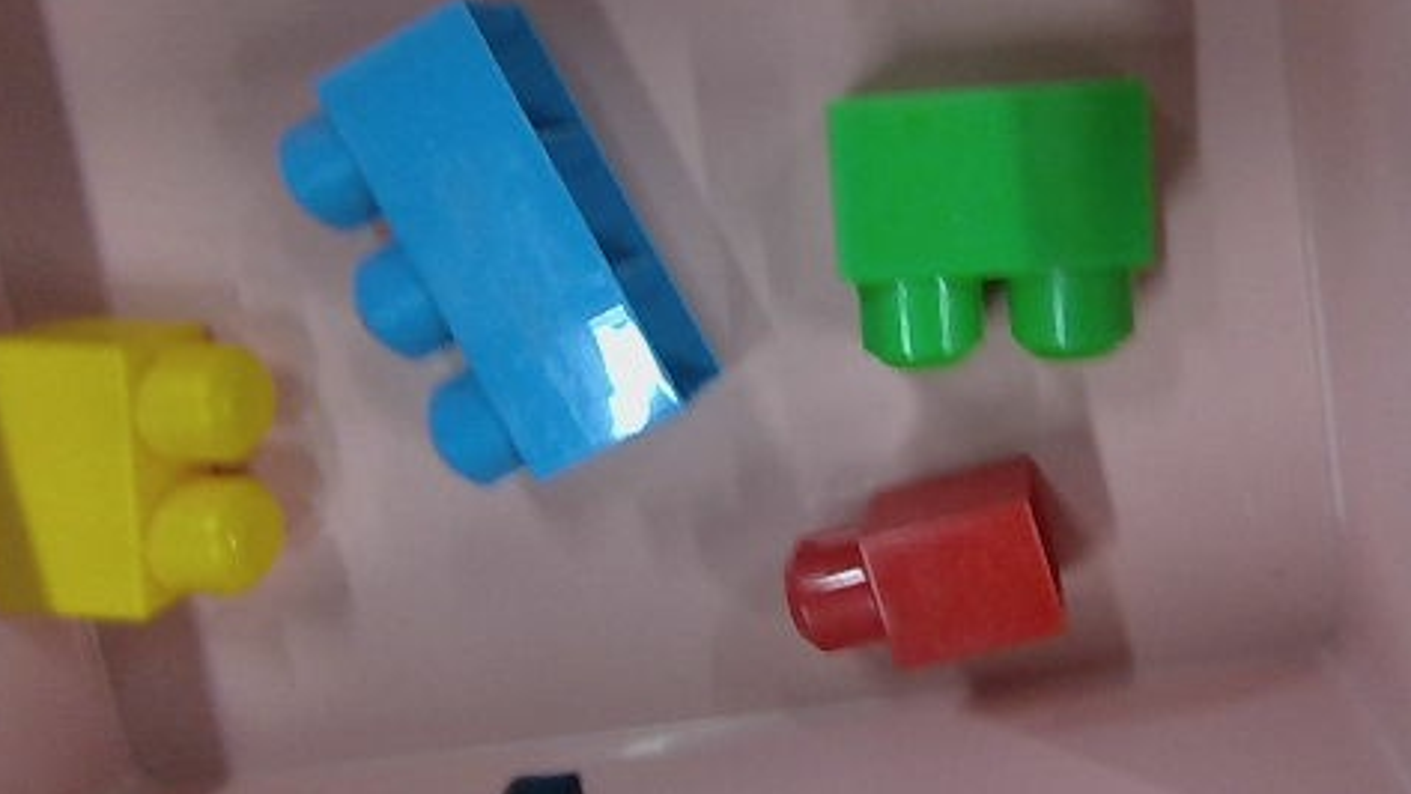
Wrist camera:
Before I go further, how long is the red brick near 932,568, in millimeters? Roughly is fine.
about 60 millimetres
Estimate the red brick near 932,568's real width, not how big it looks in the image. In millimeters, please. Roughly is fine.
about 41 millimetres
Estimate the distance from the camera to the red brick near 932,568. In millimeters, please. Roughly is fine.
about 293 millimetres
